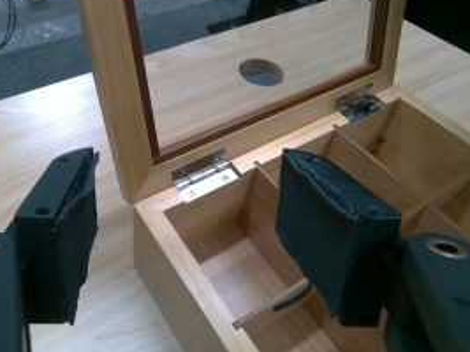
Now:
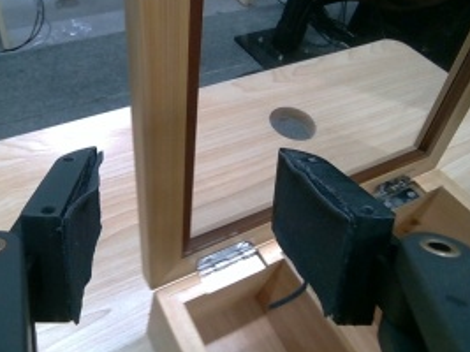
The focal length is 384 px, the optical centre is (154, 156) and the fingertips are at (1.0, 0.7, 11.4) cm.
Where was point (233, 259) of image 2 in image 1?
[207, 172]
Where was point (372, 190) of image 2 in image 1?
[333, 105]
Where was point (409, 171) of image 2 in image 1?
[368, 87]
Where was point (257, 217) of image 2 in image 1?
[226, 130]
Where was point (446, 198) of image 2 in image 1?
[405, 107]
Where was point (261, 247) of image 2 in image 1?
[234, 161]
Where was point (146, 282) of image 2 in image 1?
[124, 199]
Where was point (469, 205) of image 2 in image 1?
[426, 110]
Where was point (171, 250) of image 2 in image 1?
[143, 168]
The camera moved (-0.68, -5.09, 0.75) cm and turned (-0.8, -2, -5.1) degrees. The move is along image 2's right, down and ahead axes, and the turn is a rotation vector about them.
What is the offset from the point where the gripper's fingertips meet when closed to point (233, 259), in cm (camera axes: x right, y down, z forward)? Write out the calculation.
Same point in image 1: (207, 172)
Lens distortion: small
With the camera's turn undone = (207, 172) rotated by (0.8, 2, 5.1) degrees = (219, 172)
Shift in y = 172 - 259 = -87 px
Pixels from centre = 172 - 156 = 16 px
Depth = (focal length * move down - pixels from centre * move ahead) / shift = (384 * (-5.09) - 16 * 0.75) / (-87) = (-1954.56 - 12) / (-87) = -1966.56 / (-87) = 22.6 cm
Right of the camera = (x - centre x) * depth / focal length = (233 - 154) * 22.6 / 384 = 4.6 cm
Down from the camera = (y - centre y) * depth / focal length = (259 - 156) * 22.6 / 384 = 6.1 cm
From the fingertips = (right, down, depth) - fingertips = (4.6, 6.1, 22.6) - (1.0, 0.7, 11.4) = (3.6, 5.4, 11.2) cm
Would closing now pinch that exact spot? no
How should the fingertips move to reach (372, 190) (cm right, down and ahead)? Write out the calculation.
Same point in image 1: (333, 105)
Lens distortion: small
With the camera's turn undone = (333, 105) rotated by (0.8, 2, 5.1) degrees = (354, 116)
Shift in y = 116 - 190 = -74 px
Pixels from centre = 116 - 156 = -40 px
Depth = (focal length * move down - pixels from centre * move ahead) / shift = (384 * (-5.09) - (-40) * 0.75) / (-74) = (-1954.56 - (-30)) / (-74) = -1924.56 / (-74) = 26.0 cm
Right of the camera = (x - centre x) * depth / focal length = (372 - 154) * 26.0 / 384 = 14.8 cm
Down from the camera = (y - centre y) * depth / focal length = (190 - 156) * 26.0 / 384 = 2.3 cm
From the fingertips = (right, down, depth) - fingertips = (14.8, 2.3, 26.0) - (1.0, 0.7, 11.4) = (13.8, 1.6, 14.6) cm
Would closing now pinch that exact spot? no
